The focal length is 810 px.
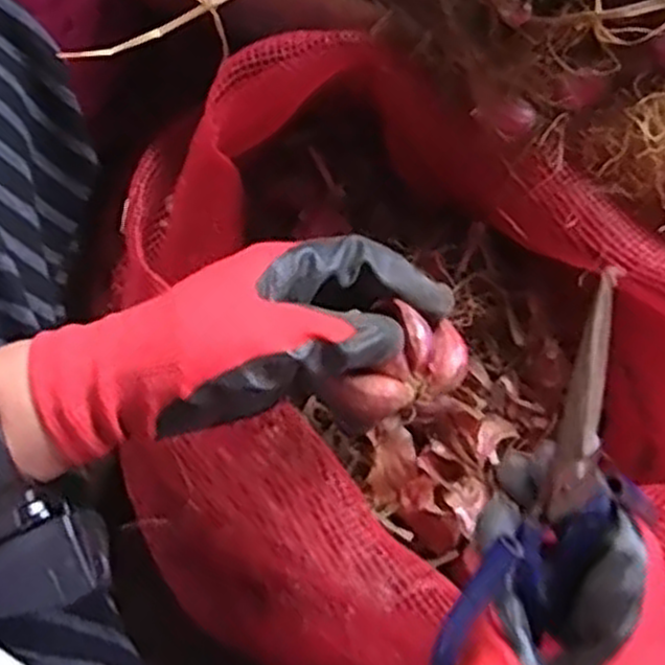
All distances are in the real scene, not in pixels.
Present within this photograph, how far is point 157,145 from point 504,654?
320 millimetres

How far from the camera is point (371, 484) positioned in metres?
0.470

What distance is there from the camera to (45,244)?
0.438 meters

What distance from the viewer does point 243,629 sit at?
19.23 inches

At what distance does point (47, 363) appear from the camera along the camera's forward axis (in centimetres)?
32.0

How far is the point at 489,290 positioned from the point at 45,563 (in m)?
0.264

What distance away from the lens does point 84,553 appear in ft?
1.100

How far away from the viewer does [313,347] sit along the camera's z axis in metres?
0.324

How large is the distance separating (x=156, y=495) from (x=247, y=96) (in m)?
0.217

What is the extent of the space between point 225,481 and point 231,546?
0.113ft

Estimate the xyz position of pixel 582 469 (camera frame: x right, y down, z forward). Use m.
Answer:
(0.081, 0.041, 0.280)

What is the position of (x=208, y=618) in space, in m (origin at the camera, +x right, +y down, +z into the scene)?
(-0.069, 0.152, 0.496)

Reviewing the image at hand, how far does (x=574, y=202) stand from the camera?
40.9 centimetres

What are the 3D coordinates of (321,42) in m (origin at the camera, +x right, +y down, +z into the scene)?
(-0.005, -0.141, 0.376)

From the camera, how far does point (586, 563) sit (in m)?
0.318

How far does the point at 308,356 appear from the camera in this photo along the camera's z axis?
323mm
